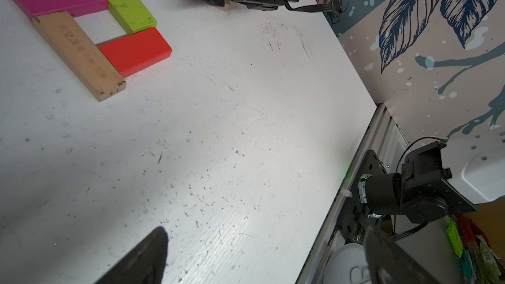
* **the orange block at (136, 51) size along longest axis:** 6 cm
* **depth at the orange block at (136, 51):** 21 cm
